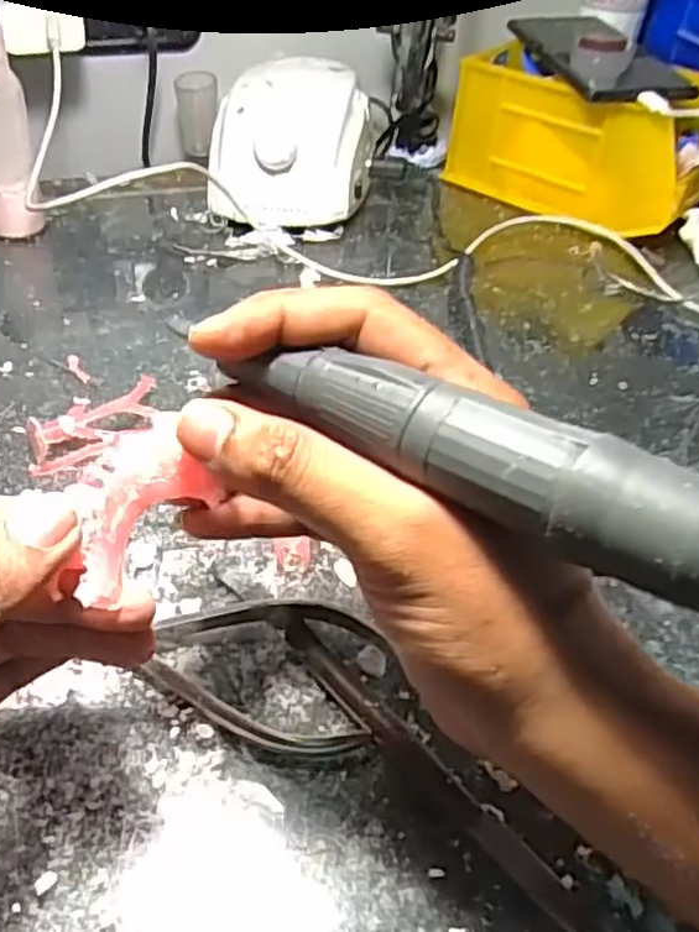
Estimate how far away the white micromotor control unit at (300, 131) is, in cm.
54.9
